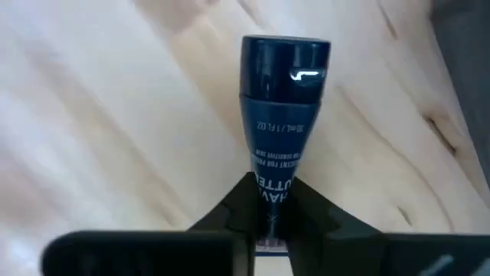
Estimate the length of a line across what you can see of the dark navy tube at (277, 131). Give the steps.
Real span ≈ 6.9 cm
Endpoints: (265, 245), (287, 37)
Span in the image = √((287 − 265)² + (245 − 37)²) = 209 px
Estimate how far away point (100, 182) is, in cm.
12.7
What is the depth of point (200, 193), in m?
0.126
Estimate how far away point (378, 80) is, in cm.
11.6
